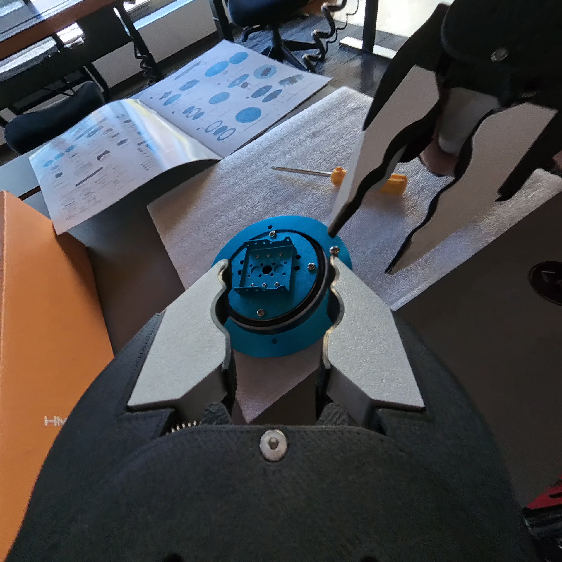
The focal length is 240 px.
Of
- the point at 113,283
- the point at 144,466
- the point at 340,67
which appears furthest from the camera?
the point at 340,67

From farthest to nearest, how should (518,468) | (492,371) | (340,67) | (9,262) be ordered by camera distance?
(340,67) → (9,262) → (492,371) → (518,468)

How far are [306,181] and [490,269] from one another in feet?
0.59

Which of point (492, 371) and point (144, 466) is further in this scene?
point (492, 371)

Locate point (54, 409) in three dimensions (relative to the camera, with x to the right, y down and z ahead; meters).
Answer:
(-0.128, 0.072, 0.133)

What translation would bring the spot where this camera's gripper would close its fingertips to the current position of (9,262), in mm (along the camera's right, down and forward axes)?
(-194, 1, 17)

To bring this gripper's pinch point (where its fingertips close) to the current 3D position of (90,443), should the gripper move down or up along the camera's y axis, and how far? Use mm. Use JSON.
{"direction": "down", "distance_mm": 52}

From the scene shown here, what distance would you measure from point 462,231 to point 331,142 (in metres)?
0.17

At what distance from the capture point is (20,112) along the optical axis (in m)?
1.31

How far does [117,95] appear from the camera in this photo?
7.752 feet

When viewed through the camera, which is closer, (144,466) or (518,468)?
(144,466)

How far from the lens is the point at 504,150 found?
0.12m

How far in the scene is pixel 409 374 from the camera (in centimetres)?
6.8

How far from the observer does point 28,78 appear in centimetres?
86.5

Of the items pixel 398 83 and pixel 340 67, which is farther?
pixel 340 67

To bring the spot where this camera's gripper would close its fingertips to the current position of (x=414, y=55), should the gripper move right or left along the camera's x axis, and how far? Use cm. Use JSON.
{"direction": "right", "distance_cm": 7.6}

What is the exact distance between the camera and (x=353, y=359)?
7.3 cm

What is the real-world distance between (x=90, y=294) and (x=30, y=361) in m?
0.11

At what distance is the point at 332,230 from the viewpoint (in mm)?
161

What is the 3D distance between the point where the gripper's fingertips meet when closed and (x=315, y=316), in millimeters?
46

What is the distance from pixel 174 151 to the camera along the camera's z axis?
303 millimetres

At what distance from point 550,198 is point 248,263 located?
0.25 m

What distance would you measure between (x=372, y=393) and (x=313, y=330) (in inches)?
3.72

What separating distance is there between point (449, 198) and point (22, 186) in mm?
599

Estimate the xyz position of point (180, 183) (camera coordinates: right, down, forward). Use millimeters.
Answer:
(-130, -126, 305)

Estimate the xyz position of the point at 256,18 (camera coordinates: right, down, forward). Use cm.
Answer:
(-14.5, -153.9, 138.3)

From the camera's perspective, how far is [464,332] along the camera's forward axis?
0.16 metres
